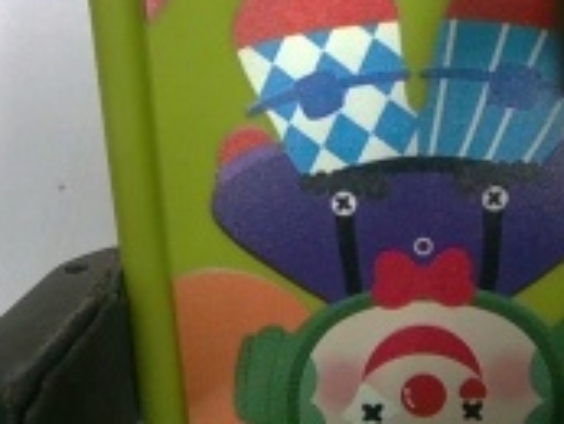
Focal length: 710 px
Distance (the surface at (451, 200), the surface at (383, 298))	0.5 inches
Distance (the surface at (246, 415), the surface at (252, 265))	0.7 inches
Distance (the surface at (360, 256), the surface at (549, 66))	1.1 inches
the surface at (549, 66) depth from viewpoint	2.8 inches
the surface at (138, 40) distance from lens	3.1 inches
